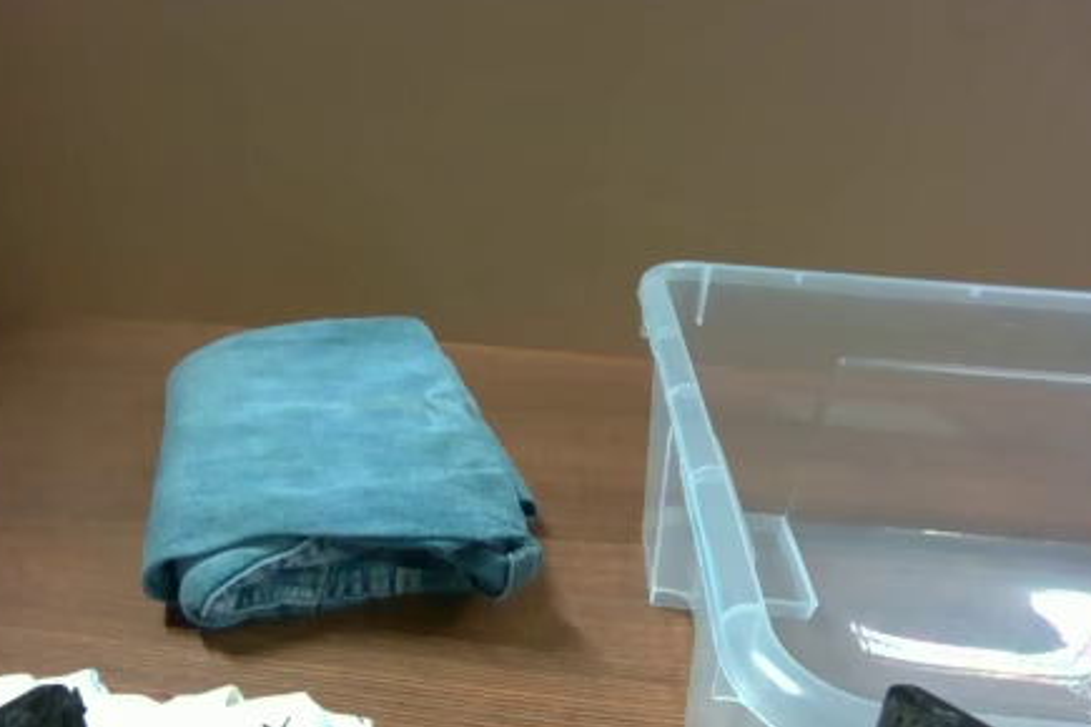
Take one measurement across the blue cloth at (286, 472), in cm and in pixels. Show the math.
Actual span ≈ 16.3 cm
Edges: (155, 487), (499, 448)
Span in the image = sqrt((499 - 155)^2 + (487 - 448)^2) = 346 px
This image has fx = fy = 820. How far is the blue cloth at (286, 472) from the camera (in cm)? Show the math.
Distance = focal length * actual span / span in the image = 820 * 16.3 / 346 = 38.6 cm
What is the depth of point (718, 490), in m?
0.21
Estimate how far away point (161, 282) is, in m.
0.62
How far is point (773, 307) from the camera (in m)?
0.38
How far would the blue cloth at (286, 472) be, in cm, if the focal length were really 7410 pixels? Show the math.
Distance = focal length * actual span / span in the image = 7410 * 16.3 / 346 = 349.1 cm
